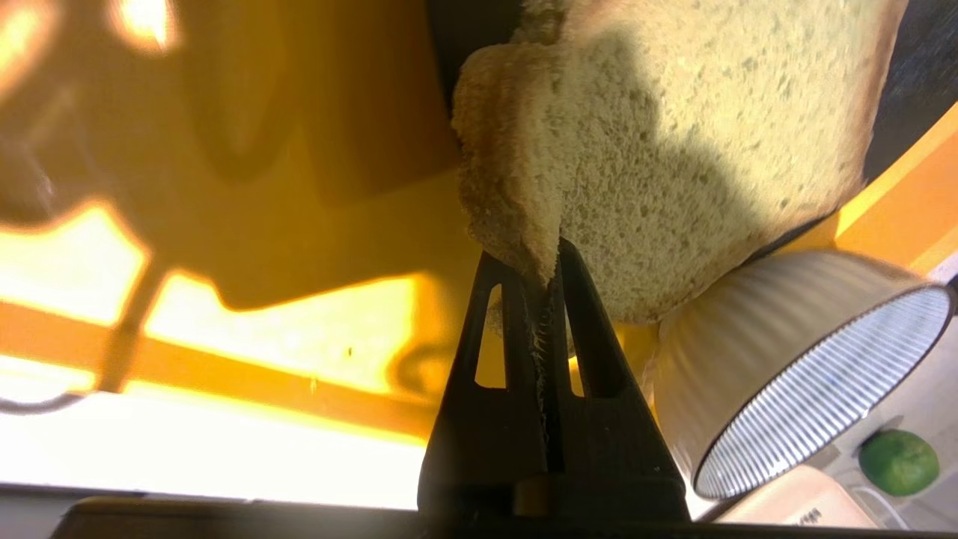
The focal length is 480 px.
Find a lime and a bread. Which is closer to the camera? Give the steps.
Lime: pixel (897, 462), depth: about 50.5 cm
Bread: pixel (673, 150), depth: about 13.6 cm
Comparison: 13.6 < 50.5
Closer: bread
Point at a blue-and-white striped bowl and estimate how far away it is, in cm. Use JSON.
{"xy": [808, 374], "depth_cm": 22.4}
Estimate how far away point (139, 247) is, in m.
0.108
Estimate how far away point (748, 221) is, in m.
0.166
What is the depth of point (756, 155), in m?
0.150
